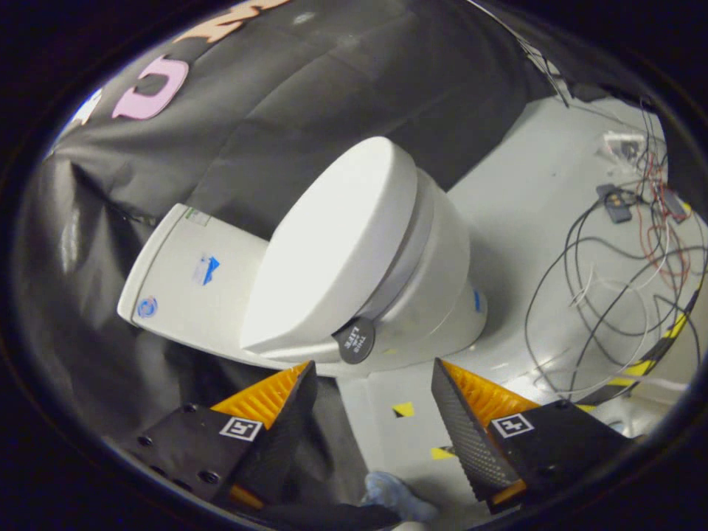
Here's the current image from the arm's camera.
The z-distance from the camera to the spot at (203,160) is 0.573 meters.
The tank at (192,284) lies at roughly 0.451 meters from the camera.
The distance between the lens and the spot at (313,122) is 0.564 meters.
